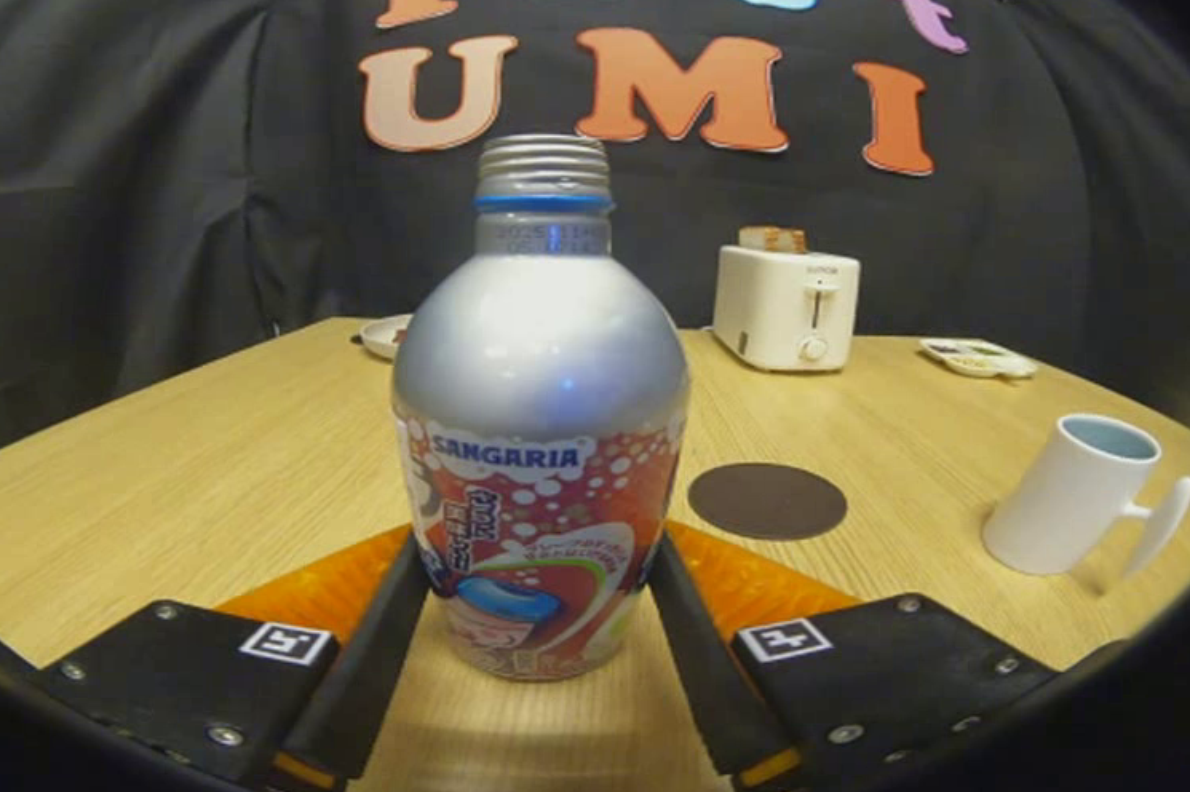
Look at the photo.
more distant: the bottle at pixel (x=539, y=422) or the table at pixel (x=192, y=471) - The table
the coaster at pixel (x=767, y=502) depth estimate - 10 inches
